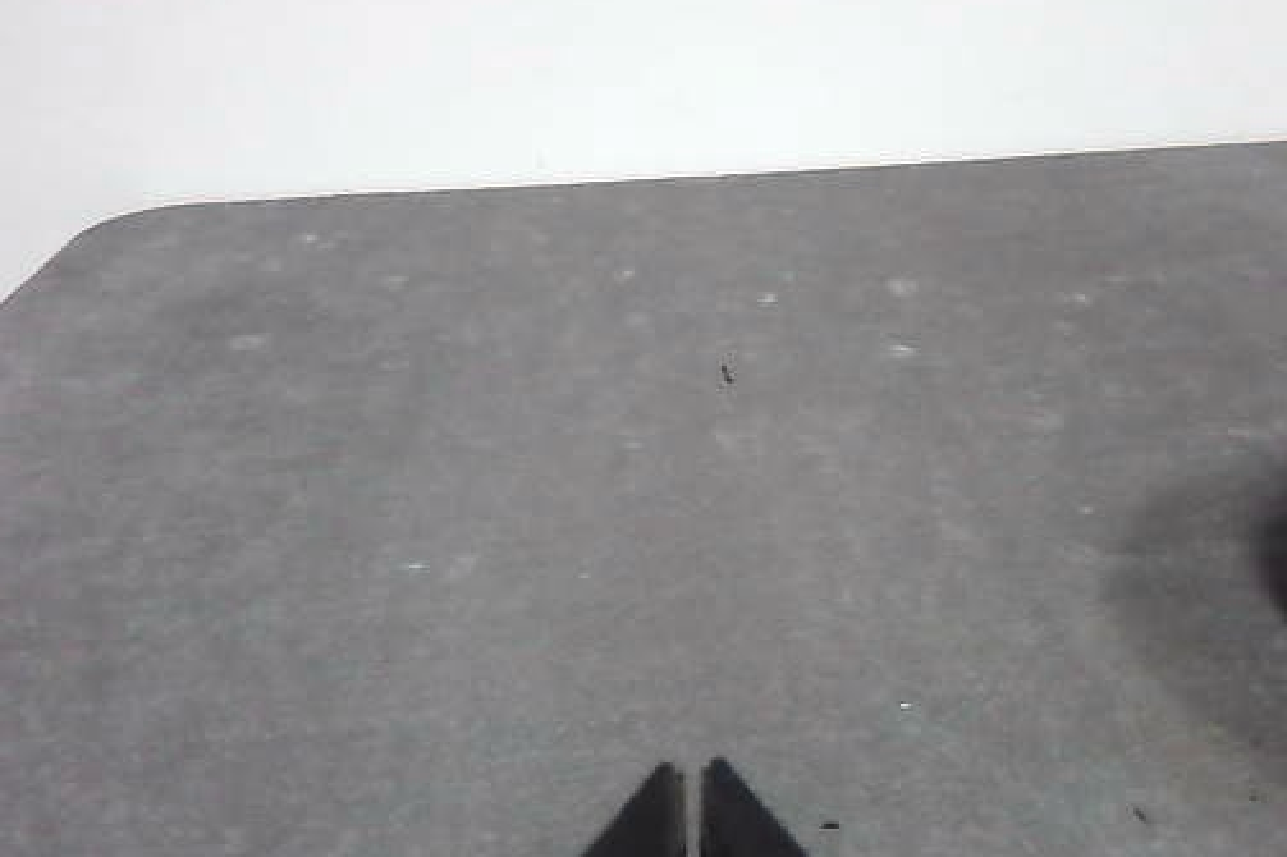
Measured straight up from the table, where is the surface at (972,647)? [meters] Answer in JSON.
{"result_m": 0.00}
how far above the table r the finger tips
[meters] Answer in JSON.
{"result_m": 0.12}
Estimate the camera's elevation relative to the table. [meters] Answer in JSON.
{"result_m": 0.21}
